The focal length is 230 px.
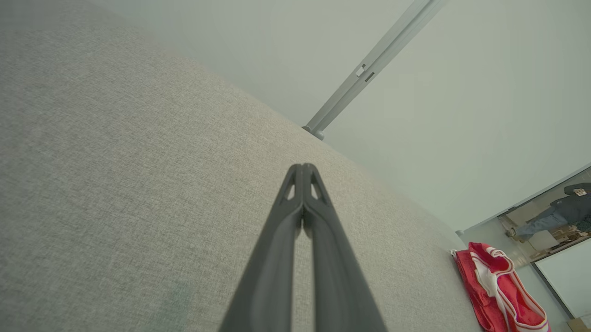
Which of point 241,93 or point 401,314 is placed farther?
point 241,93

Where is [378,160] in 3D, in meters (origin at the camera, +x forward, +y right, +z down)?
(0.875, 0.321, 0.002)

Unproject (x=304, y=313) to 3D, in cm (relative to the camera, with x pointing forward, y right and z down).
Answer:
(19.7, 0.8, 13.6)

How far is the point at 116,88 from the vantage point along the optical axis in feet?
0.747

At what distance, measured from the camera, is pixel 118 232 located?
15.4cm

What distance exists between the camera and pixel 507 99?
0.699m

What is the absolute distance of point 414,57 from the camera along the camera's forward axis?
0.642m

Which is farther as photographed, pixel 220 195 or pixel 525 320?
pixel 525 320

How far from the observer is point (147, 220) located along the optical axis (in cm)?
16.9

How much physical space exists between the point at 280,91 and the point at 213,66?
0.210m

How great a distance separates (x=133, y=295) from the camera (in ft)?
0.457

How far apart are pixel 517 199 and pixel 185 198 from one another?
53.19 inches

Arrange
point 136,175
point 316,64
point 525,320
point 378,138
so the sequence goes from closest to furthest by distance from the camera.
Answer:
point 136,175 → point 525,320 → point 316,64 → point 378,138

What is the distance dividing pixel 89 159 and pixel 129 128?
1.84 inches

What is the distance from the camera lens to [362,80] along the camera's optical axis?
27.03 inches

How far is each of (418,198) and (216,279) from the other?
1031 millimetres

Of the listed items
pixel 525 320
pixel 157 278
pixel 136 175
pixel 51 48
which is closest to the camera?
pixel 157 278

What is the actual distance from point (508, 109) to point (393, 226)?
0.684 metres

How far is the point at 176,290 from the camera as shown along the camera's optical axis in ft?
0.506

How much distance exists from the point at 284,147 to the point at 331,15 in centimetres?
43.7

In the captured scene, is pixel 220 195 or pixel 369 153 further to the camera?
pixel 369 153

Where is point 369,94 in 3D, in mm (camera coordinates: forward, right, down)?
(717, 233, -206)

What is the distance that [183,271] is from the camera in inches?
6.44
